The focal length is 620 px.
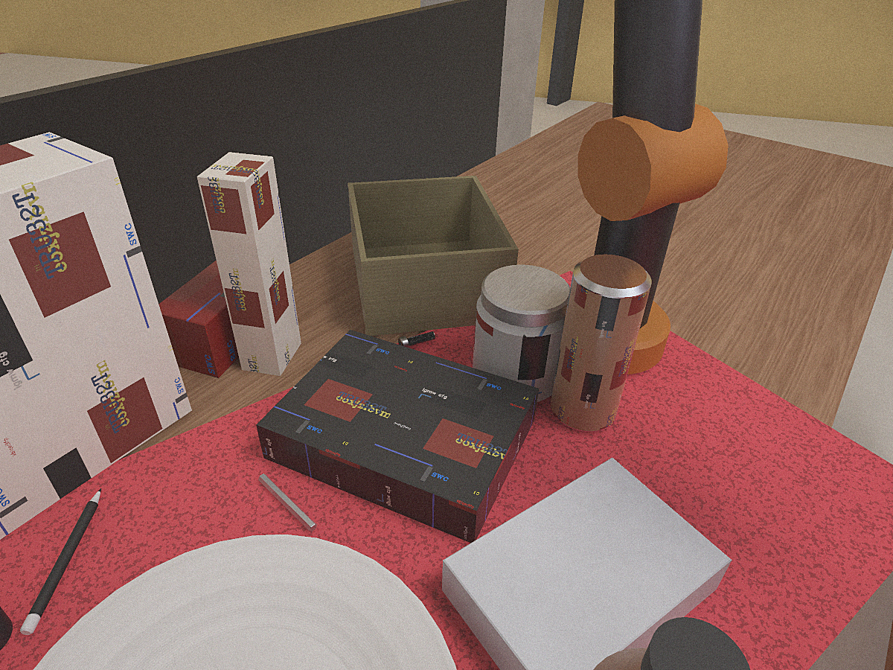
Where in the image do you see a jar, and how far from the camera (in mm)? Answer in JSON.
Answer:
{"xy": [521, 325], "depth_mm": 458}

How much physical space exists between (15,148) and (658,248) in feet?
1.46

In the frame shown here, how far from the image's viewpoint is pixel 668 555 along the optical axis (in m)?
0.36

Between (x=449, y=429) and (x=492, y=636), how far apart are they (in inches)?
5.59

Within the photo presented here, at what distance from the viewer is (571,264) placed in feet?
2.29

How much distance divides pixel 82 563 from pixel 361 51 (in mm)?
816

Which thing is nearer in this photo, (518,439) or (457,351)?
(518,439)

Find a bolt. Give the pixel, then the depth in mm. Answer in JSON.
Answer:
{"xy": [416, 339], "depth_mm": 562}

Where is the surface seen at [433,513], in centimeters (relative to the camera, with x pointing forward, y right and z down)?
(40.3, -0.8, 11.6)

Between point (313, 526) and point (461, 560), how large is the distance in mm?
108

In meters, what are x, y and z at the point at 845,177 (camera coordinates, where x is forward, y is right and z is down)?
(0.915, 0.590, -0.233)

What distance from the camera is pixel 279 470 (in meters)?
0.45

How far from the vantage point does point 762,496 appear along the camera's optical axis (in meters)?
0.44

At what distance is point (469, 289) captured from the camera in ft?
1.87

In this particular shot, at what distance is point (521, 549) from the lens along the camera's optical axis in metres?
0.36

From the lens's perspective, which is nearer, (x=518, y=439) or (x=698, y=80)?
(x=518, y=439)

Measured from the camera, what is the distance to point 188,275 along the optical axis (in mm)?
853

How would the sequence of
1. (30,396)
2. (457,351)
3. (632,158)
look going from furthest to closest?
(457,351) > (632,158) > (30,396)

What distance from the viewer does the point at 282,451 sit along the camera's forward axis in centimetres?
44.1
